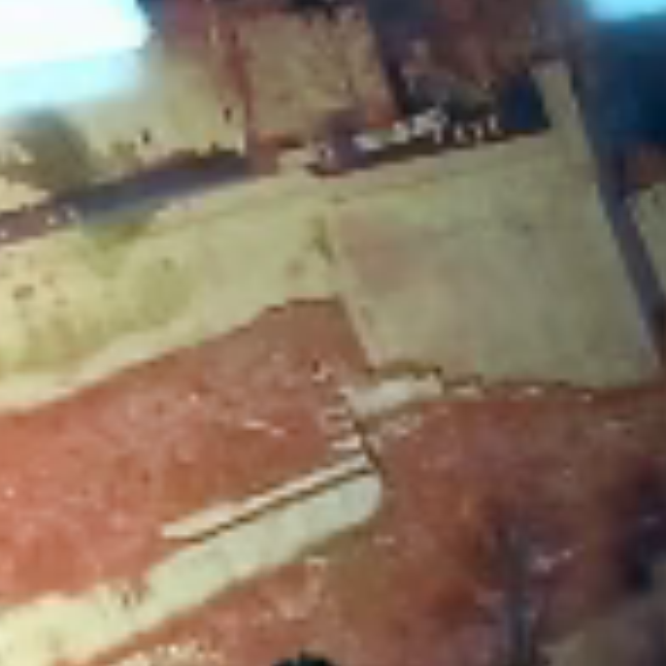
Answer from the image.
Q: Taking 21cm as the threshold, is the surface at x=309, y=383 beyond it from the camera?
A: Yep.
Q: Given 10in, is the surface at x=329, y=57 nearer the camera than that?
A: Nope.
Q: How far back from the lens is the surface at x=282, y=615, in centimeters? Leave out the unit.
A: 47.7
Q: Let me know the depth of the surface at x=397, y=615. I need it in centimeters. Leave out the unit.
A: 49.5
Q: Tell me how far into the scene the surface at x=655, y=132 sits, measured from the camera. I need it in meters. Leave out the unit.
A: 0.581
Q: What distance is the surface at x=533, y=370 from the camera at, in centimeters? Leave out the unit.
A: 53.7
